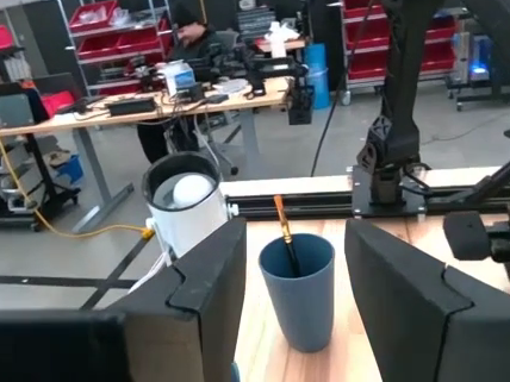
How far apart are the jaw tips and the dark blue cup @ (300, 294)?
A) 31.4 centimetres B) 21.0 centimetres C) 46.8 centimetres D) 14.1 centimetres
A)

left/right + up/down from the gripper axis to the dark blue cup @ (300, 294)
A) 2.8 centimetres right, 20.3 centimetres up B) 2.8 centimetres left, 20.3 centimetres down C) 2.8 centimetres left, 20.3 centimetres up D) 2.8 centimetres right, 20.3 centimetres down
D)

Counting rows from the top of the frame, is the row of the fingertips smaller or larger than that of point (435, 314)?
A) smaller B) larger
A)

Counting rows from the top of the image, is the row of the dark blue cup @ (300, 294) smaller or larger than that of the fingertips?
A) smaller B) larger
B)

